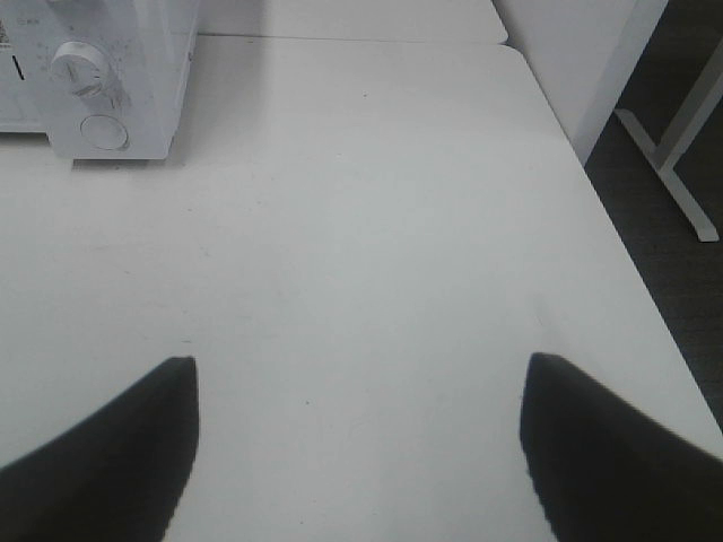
Work out how far the point at (311, 150) is from the camera's viewpoint. (in mm) Just the number.
560
between the point at (543, 392) and the table @ (339, 203) which is further from camera
table @ (339, 203)
what is distance between the point at (491, 412) and the point at (543, 392)
(in mm) Just the number.
299
